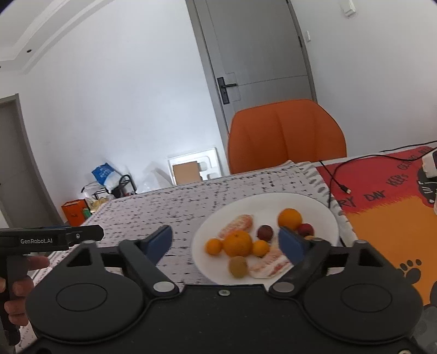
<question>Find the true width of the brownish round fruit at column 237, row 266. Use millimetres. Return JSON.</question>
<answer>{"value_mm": 24}</answer>
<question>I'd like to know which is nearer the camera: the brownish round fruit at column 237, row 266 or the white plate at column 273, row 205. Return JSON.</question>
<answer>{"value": "brownish round fruit"}</answer>
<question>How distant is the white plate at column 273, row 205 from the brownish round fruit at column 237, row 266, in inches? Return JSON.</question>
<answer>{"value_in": 5.6}</answer>
